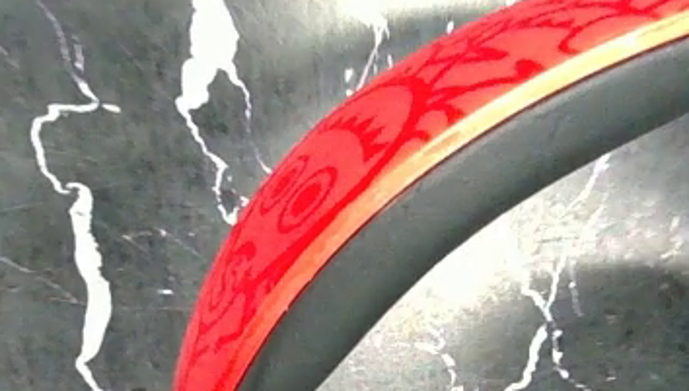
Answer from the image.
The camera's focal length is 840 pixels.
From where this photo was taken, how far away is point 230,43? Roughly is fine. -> It's about 205 mm away.
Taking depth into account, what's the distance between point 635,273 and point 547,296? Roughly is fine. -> Approximately 22 mm.
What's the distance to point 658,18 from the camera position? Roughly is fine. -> It's roughly 99 mm from the lens.
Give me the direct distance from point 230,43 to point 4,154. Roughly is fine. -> Best guess: 62 mm.
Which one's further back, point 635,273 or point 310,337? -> Point 635,273 is further away.
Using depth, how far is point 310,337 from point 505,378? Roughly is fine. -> Approximately 142 mm.
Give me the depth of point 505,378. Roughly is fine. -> Point 505,378 sits about 232 mm away.
